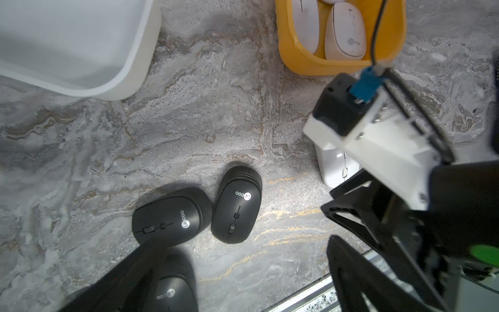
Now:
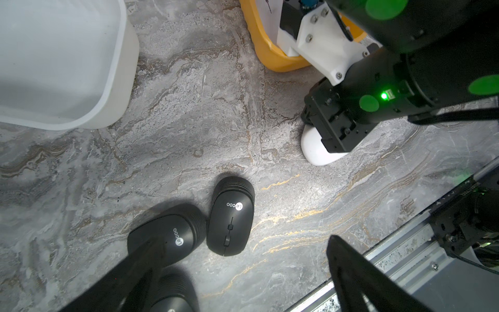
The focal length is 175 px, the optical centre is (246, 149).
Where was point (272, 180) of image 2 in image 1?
[280, 174]
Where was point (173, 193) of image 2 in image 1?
[181, 175]
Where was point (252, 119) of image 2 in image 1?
[267, 112]
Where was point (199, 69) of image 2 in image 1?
[219, 54]
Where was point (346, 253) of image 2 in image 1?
on the gripper
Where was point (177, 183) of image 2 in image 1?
[187, 166]
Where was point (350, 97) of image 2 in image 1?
moved
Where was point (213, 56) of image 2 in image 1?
[234, 42]
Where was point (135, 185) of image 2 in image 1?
[143, 163]
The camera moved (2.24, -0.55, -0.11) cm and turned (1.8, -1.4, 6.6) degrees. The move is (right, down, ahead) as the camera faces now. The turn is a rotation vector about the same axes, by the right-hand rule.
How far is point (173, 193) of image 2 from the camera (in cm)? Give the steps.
Match in image 1: (181, 175)
Lens distortion: small
With the camera's turn undone = (181, 175) rotated by (-1.8, 1.4, -6.6) degrees = (189, 187)
Parallax in x = 189 − 173 = 16 px
Pixels from centre = 189 − 246 = -57 px
Depth = (focal length × move right − pixels from centre × move ahead) / parallax = (175 × 2.24 − (-57) × (-0.11)) / 16 = (392 − 6.27) / 16 = 385.73 / 16 = 24.1 cm
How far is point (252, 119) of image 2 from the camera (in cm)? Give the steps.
Match in image 1: (267, 112)
Lens distortion: small
With the camera's turn undone = (267, 112) rotated by (-1.8, 1.4, -6.6) degrees = (267, 115)
Parallax in x = 267 − 252 = 15 px
Pixels from centre = 267 − 246 = 21 px
Depth = (focal length × move right − pixels from centre × move ahead) / parallax = (175 × 2.24 − 21 × (-0.11)) / 15 = (392 − (-2.31)) / 15 = 394.31 / 15 = 26.3 cm
